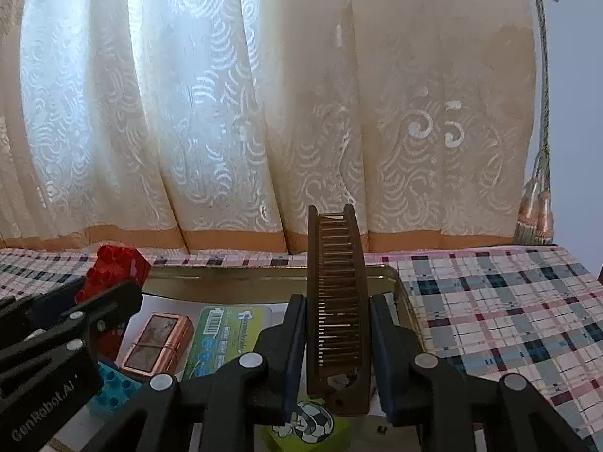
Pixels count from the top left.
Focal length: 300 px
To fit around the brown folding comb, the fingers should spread 2.3 cm.
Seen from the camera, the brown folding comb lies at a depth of 11.4 cm.
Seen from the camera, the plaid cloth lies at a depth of 24.4 cm.
